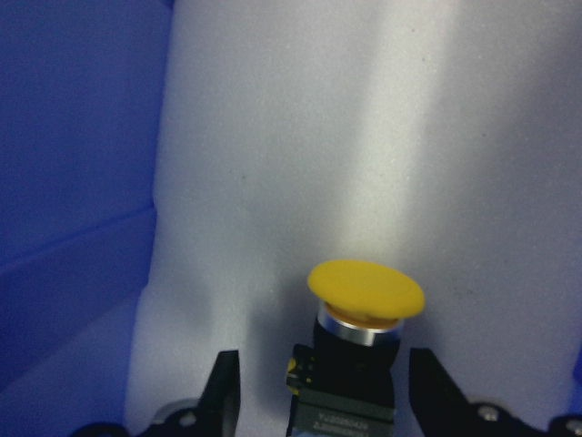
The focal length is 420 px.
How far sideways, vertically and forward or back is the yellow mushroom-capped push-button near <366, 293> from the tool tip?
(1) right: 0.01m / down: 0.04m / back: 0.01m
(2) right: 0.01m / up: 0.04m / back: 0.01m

2

